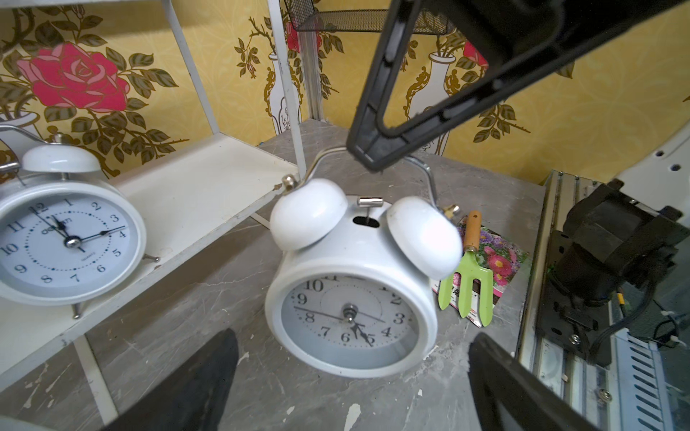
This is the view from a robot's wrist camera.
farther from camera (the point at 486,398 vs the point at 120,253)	point at 120,253
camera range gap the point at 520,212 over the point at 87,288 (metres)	0.30
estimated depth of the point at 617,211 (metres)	0.25
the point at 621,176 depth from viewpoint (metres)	0.25
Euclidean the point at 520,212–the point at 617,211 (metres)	0.23
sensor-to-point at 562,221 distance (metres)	0.44
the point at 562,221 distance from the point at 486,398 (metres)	0.49
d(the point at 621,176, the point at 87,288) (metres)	0.48
